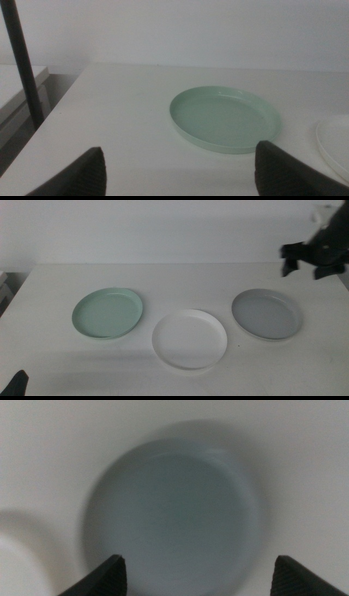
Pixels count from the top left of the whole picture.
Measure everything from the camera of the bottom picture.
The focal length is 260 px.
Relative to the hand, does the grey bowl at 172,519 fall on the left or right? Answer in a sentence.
The grey bowl at 172,519 is positioned to the gripper's left.
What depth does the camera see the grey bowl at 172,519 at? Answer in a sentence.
The distance from the camera to the grey bowl at 172,519 is 287 millimetres.
